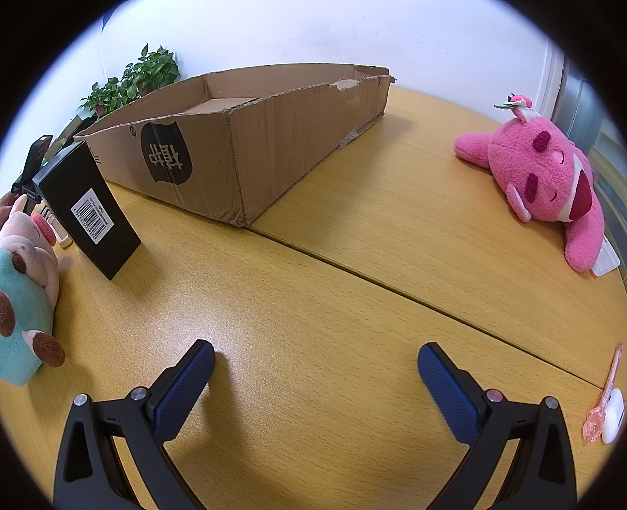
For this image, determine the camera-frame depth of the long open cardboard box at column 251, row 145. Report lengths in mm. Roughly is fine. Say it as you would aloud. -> One hundred seventeen millimetres
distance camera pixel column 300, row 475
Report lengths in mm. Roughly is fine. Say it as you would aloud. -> Seventy-five millimetres
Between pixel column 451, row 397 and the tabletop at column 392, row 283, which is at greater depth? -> The tabletop at column 392, row 283
